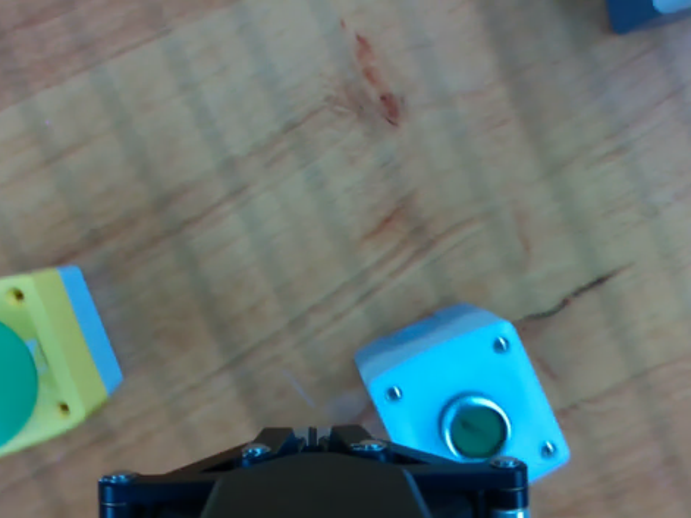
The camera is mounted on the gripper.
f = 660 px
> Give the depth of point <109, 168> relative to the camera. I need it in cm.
34.8 cm from the camera.
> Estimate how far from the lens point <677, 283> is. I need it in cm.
Close to 37.9 cm.
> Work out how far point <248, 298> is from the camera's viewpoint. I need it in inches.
14.1 in or so.
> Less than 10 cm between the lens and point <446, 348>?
No.
